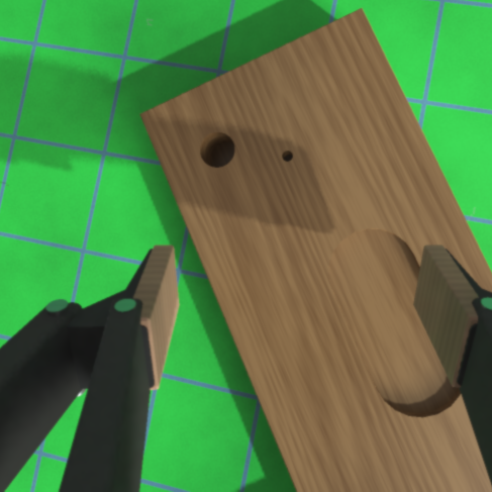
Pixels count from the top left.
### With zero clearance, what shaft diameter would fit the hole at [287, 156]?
0.4cm

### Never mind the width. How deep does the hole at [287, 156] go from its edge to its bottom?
0.8cm

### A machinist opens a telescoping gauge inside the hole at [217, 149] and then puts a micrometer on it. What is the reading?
1.4cm

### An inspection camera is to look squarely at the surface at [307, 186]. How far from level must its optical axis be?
90°

